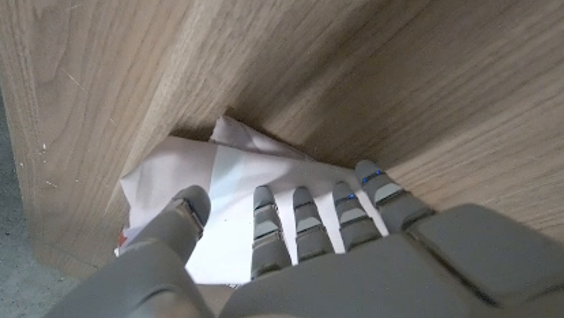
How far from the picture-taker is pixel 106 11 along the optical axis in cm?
17.1

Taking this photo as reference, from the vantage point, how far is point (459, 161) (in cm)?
18.7

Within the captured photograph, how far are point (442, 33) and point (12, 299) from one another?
3.396ft

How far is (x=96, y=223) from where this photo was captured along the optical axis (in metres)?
0.43

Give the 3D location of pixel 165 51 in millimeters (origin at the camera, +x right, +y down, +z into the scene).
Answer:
(-70, -58, 180)

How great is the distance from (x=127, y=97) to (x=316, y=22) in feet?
0.48

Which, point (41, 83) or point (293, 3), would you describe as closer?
point (293, 3)

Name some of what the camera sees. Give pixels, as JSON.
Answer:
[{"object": "white cloth", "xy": [224, 186]}]

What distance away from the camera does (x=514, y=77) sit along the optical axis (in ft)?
0.48

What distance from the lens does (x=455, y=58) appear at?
0.478 ft

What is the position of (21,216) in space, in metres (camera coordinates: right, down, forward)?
(-0.731, 0.148, 0.804)

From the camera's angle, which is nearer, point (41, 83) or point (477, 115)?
point (477, 115)

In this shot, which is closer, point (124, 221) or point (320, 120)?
point (320, 120)

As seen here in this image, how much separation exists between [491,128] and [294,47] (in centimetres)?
11.1

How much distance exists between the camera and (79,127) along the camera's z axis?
0.26 metres

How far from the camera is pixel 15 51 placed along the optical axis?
210mm

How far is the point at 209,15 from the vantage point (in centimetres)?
15.9

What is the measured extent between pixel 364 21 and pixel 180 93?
12.1 cm
